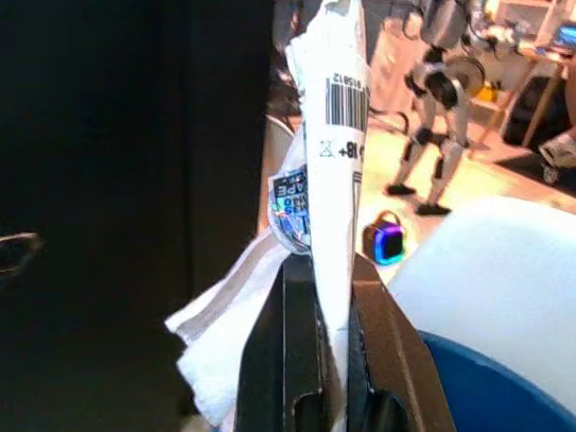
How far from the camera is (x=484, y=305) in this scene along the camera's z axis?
462 millimetres

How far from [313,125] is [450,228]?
0.435 m

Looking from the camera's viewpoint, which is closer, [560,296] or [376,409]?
[376,409]

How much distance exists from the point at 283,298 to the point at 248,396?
18mm

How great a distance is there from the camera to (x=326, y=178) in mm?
82

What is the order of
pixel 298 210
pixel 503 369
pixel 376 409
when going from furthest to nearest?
pixel 503 369, pixel 298 210, pixel 376 409

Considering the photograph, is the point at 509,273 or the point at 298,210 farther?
the point at 509,273

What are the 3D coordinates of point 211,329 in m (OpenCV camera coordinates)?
(-0.021, 0.032, 0.121)

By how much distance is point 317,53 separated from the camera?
0.301 ft

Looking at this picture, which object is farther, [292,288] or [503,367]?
[503,367]

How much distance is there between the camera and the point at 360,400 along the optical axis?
0.069 meters

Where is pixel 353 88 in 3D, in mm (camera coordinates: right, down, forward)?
(14, -27, 89)

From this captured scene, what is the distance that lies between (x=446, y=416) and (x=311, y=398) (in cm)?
2.0

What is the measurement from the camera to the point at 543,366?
0.427 m

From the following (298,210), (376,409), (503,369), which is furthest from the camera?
(503,369)

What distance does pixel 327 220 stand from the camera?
0.079 m

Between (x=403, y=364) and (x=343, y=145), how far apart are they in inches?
1.61

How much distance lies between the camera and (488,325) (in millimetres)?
459

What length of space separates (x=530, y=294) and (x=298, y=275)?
0.433m

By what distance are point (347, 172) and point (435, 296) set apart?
44.8 centimetres

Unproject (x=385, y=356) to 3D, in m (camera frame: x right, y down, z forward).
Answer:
(0.015, 0.022, 0.069)

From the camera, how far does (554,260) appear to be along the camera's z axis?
1.397 ft

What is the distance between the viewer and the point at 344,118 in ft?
0.281
